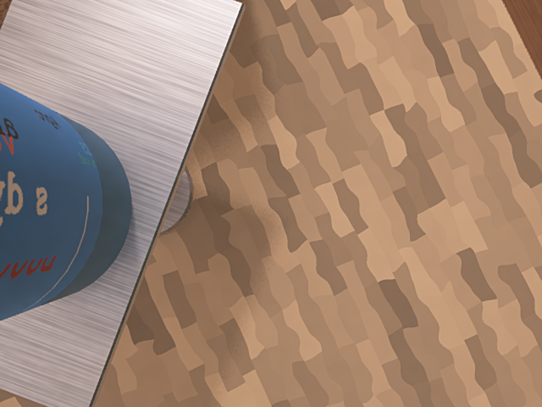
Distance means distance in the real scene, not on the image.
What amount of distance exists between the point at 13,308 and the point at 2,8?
21.4 cm

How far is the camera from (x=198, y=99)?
0.23 m

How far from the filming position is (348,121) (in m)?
0.39

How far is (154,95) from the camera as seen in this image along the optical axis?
9.09 inches

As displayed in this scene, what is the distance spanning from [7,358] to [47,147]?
0.427 ft

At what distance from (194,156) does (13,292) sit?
260 mm

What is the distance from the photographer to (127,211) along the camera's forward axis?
22.2 cm

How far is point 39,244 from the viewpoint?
142 mm

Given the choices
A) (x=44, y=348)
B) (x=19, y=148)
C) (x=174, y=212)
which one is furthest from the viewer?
(x=174, y=212)

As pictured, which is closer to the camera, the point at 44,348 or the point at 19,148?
the point at 19,148

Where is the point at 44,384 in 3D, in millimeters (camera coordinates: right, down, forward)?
(-106, 84, 226)

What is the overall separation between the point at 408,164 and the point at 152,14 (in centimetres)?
24.0

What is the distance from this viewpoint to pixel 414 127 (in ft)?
1.29

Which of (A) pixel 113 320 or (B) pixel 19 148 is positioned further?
(A) pixel 113 320

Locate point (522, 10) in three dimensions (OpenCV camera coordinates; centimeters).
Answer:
(59.8, -45.7, 114.9)

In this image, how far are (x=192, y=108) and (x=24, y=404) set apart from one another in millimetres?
302

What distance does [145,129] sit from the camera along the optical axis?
0.756ft

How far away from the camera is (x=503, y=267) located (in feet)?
1.28

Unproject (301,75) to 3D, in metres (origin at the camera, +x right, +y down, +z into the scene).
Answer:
(0.025, -0.104, 0.396)

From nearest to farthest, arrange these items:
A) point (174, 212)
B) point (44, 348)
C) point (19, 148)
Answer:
1. point (19, 148)
2. point (44, 348)
3. point (174, 212)

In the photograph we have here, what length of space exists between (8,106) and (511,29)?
15.50 inches

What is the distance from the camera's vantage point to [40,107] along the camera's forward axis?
0.17m

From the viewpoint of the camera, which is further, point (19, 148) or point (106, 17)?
point (106, 17)
